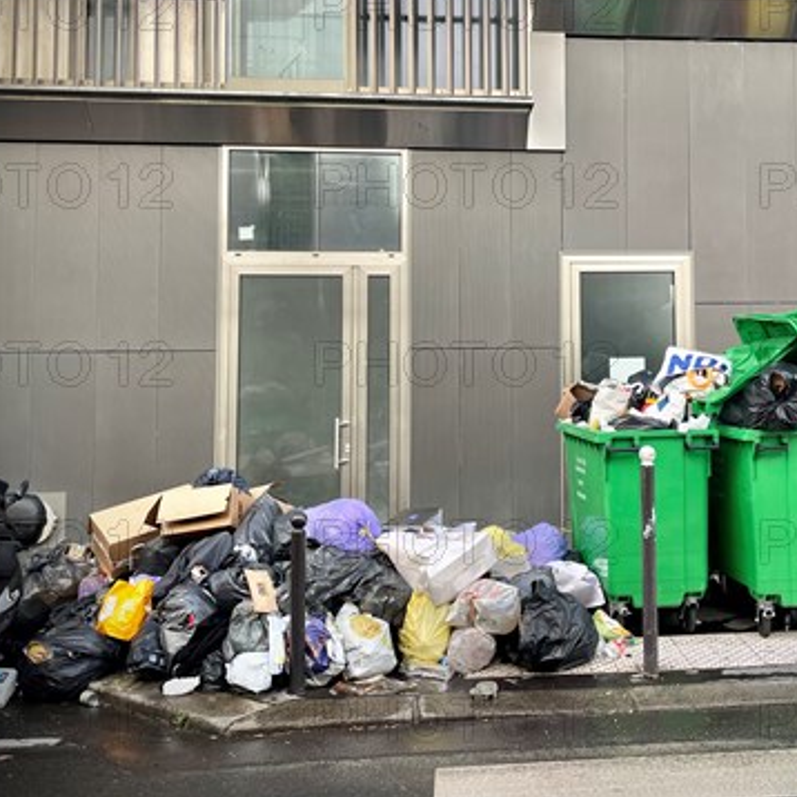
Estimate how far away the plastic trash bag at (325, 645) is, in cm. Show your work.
Edge pixels: (322, 614), (326, 686)
Physical span ~ 39.8 cm
Span in the image = sqrt((326 - 322)**2 + (686 - 614)**2) = 72 px
Focal length ~ 940 px
Distance = focal length * physical span / span in the image = 940 * 39.8 / 72 = 519.6 cm
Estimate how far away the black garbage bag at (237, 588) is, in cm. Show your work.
Edge pixels: (205, 586), (276, 586)
Physical span ~ 40.6 cm
Span in the image = 276 - 205 = 71 px
Distance = focal length * physical span / span in the image = 940 * 40.6 / 71 = 537.5 cm
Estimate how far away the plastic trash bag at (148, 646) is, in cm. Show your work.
Edge pixels: (154, 611), (142, 680)
Physical span ~ 38.1 cm
Span in the image = sqrt((154 - 142)**2 + (680 - 611)**2) = 70 px
Distance = focal length * physical span / span in the image = 940 * 38.1 / 70 = 511.6 cm
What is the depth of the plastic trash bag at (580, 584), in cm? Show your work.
Edge pixels: (548, 564), (605, 600)
Physical span ~ 42.8 cm
Span in the image = sqrt((605 - 548)**2 + (600 - 564)**2) = 67 px
Distance = focal length * physical span / span in the image = 940 * 42.8 / 67 = 600.5 cm
